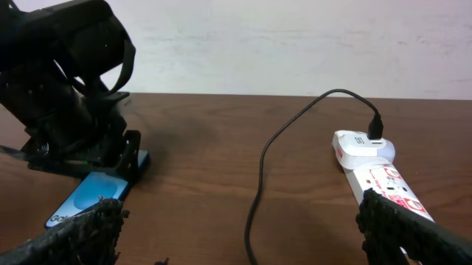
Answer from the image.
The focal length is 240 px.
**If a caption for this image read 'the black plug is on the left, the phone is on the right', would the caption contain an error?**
yes

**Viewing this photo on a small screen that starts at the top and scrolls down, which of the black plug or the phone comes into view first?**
the black plug

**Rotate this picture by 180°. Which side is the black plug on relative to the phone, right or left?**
left

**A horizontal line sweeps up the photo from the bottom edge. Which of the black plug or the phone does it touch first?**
the phone

